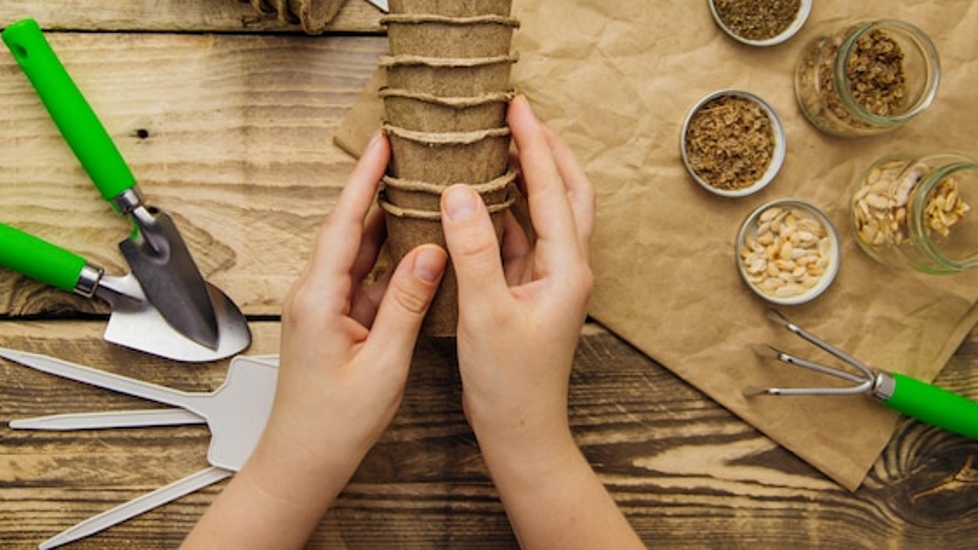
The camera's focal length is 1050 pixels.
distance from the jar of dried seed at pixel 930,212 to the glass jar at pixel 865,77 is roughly 3 inches
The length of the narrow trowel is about 9 inches.
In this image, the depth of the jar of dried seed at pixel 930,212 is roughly 23 inches.
